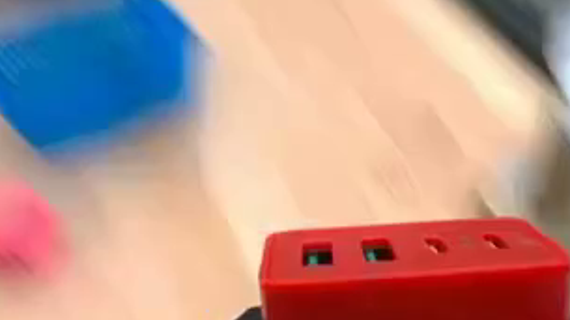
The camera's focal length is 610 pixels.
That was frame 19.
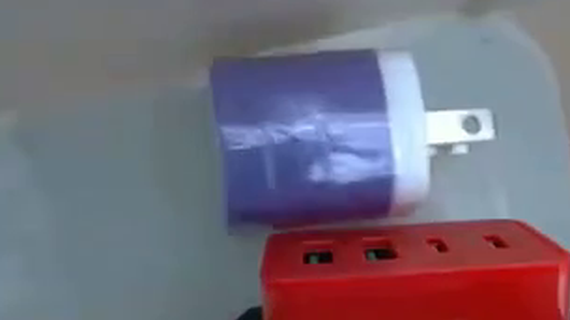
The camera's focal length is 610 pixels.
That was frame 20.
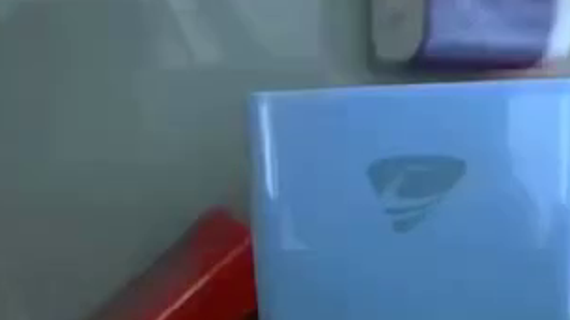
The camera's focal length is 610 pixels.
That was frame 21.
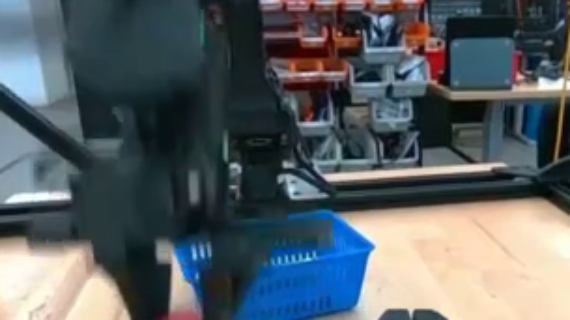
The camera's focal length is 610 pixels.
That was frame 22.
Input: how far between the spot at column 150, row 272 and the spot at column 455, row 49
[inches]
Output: 79.5
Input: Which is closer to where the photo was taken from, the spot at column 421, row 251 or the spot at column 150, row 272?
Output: spot at column 150, row 272
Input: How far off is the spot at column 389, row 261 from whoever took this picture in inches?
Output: 23.3
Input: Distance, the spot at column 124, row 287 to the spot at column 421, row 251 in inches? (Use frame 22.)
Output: 13.2
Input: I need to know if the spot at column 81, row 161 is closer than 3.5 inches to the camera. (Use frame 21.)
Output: No
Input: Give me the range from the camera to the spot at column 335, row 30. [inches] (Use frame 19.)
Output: 22.9
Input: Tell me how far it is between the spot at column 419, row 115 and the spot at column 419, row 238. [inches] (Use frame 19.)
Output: 15.9
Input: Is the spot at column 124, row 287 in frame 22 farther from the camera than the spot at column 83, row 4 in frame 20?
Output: Yes
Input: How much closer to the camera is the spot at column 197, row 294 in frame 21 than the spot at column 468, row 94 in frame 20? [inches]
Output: 1.1
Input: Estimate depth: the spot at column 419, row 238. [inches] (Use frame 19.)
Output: 3.7
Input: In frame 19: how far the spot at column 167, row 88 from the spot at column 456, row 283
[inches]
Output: 16.7
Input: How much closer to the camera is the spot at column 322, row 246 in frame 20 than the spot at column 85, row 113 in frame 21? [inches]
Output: 1.6
